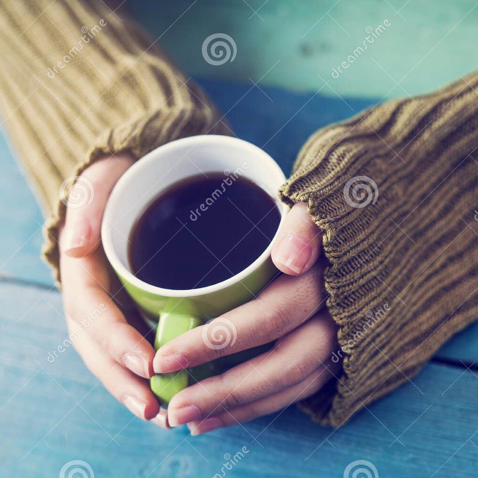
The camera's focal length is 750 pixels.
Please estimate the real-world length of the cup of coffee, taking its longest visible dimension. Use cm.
12
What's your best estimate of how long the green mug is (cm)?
12
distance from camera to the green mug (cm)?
31
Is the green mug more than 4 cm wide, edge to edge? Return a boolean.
True
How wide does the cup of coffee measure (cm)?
8
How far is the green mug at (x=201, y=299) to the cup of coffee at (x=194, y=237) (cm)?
4
